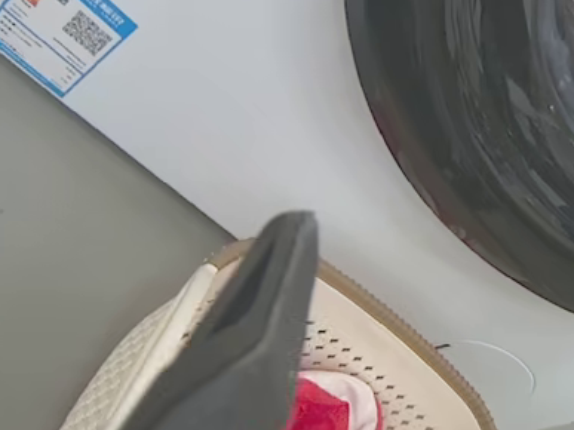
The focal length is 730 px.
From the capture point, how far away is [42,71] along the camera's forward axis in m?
0.592

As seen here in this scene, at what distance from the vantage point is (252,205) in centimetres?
62.3

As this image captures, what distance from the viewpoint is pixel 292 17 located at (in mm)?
487

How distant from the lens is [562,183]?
0.473 m

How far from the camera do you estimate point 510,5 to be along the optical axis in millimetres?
418

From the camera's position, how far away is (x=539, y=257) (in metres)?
0.501

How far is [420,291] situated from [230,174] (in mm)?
186

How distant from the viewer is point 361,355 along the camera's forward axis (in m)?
0.576

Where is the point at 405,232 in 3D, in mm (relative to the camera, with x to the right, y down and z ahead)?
(94, 14, 582)

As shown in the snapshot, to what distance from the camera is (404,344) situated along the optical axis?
558 millimetres

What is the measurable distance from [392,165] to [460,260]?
0.106 meters

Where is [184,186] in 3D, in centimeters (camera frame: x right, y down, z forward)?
(-7.9, -2.4, 63.3)

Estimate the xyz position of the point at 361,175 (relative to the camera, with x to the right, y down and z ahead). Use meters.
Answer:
(0.056, -0.030, 0.559)

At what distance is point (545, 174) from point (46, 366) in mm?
358

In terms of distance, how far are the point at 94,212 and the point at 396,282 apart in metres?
0.243

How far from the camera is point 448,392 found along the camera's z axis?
56.9 cm
